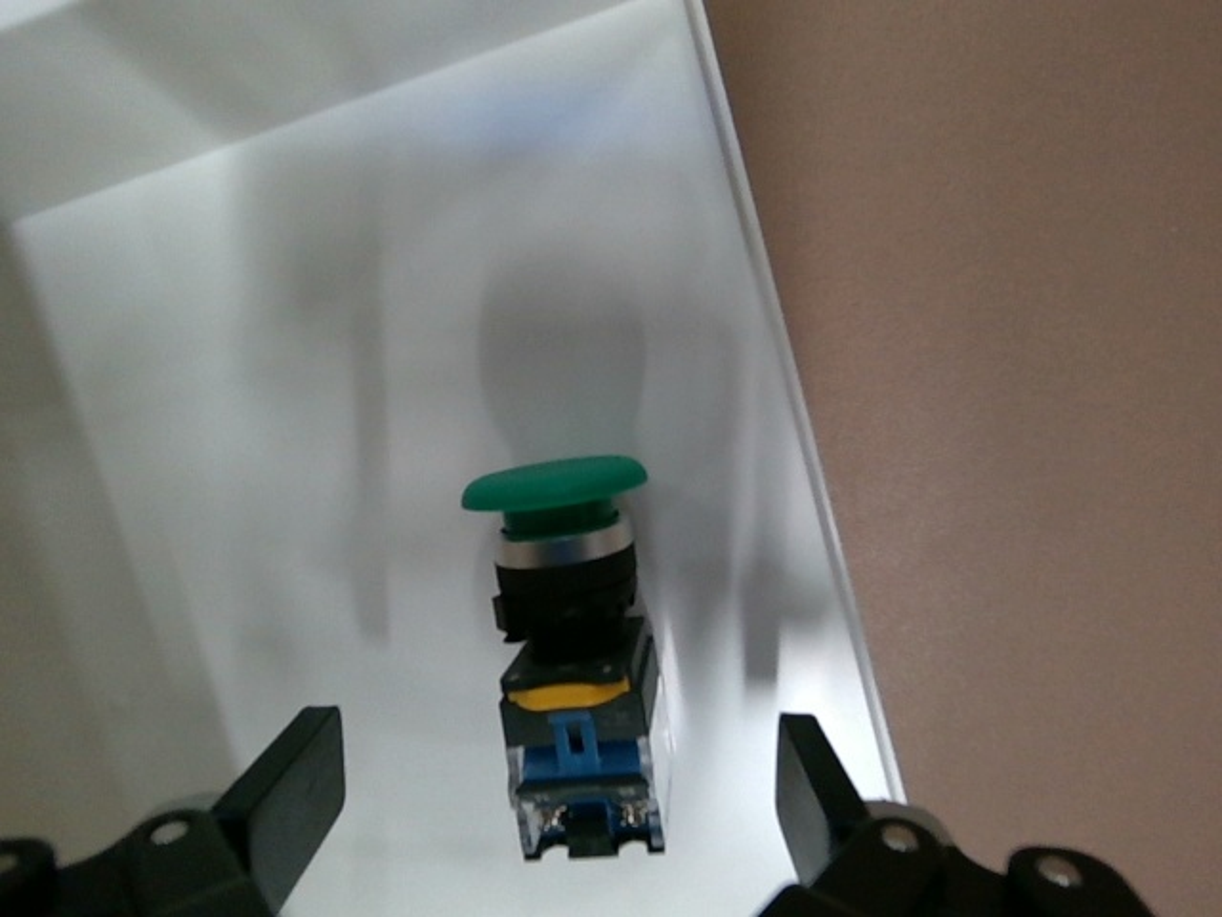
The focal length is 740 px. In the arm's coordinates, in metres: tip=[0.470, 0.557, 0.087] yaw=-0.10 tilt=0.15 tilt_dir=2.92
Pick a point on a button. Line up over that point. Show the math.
Button: pixel (569, 648)
Spot straight below the gripper: (567, 730)
Error right in the picture ≈ 0.004 m
Error up in the picture ≈ 0.023 m
Picture right, in the arm's axes = (cos(yaw), sin(yaw)) = (cos(-0.10), sin(-0.10)) = (0.995, -0.100)
Picture up, in the arm's axes = (-sin(yaw), cos(yaw)) = (0.100, 0.995)
Move = error right * picture right + error up * picture up = 0.004 * (0.995, -0.100) + 0.023 * (0.100, 0.995) = (0.006, 0.022) m
New position = tip + move = (0.470, 0.557) + (0.006, 0.022) = (0.476, 0.579) m
Length of the move = sqrt(0.006^2 + 0.022^2) = 0.023 m
Lined up before moving (within 0.02 m)? 0.023 >= 0.02, so no
